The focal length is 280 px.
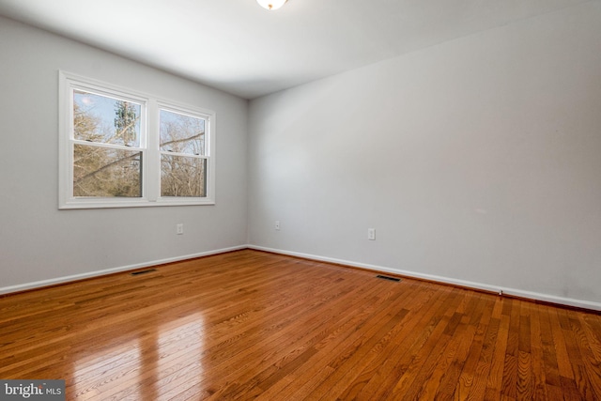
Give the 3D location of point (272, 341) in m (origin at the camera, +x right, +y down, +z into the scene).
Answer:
(-0.17, 0.88, 1.75)

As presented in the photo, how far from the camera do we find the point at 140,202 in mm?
3445

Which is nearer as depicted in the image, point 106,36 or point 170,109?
point 106,36

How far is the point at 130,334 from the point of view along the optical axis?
1.82 metres

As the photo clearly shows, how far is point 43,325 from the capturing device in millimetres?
1942

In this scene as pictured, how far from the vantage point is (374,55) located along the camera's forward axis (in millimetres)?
3191

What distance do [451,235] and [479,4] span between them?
81.0 inches

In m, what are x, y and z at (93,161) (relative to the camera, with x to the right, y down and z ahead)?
(-2.28, -0.43, 3.08)

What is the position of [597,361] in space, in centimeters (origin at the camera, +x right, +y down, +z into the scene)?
(167, 90, 157)

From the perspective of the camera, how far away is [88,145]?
3014mm

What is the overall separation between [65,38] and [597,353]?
196 inches

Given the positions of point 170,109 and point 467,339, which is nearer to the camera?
point 467,339

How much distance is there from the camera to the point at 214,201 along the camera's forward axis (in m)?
4.27

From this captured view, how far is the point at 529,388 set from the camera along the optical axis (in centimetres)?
134

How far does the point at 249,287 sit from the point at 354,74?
9.29ft

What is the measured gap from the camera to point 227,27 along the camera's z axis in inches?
105

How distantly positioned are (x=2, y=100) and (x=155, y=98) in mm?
1398

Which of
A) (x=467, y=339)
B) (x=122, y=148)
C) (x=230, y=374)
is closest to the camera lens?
(x=230, y=374)

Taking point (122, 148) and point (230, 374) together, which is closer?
point (230, 374)

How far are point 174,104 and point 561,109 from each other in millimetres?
4174

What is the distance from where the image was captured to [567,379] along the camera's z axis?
1407mm

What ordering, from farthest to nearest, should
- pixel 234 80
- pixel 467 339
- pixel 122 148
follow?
pixel 234 80
pixel 122 148
pixel 467 339

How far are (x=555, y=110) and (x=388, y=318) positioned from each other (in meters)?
2.27
